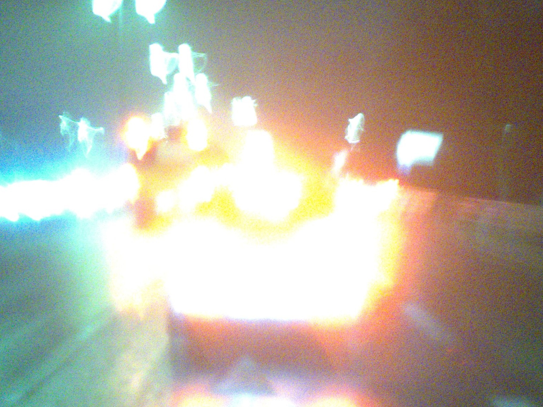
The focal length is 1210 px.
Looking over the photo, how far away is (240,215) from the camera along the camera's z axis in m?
9.84

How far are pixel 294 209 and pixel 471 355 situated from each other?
2.04 metres

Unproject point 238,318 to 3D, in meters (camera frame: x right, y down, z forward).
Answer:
(-0.27, 0.92, 9.69)

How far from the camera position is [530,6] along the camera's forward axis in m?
31.5

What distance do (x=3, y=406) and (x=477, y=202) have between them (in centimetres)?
3741

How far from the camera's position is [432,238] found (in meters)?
54.8

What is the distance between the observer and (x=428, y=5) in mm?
35181

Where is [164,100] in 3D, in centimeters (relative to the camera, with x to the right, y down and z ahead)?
(-509, -486, 5761)

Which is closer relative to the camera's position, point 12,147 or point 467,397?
point 467,397

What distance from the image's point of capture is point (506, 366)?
9906mm

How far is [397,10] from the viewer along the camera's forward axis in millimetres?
36174

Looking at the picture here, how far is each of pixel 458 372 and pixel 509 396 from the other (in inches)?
41.7

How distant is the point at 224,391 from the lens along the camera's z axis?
9.00 metres

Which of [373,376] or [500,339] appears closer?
[373,376]

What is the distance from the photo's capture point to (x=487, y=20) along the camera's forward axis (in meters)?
32.7

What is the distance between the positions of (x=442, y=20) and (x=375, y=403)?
82.7 feet

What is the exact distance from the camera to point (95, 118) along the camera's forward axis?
188 ft

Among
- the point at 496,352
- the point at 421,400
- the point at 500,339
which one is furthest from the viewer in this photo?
the point at 500,339

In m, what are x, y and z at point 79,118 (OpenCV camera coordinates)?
(-9.06, -4.01, 57.25)

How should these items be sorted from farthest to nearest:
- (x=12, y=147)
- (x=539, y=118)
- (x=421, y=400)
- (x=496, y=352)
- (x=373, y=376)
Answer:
(x=539, y=118), (x=12, y=147), (x=496, y=352), (x=373, y=376), (x=421, y=400)

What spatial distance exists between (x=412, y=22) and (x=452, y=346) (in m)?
26.2

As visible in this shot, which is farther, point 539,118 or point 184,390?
point 539,118

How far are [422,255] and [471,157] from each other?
492cm
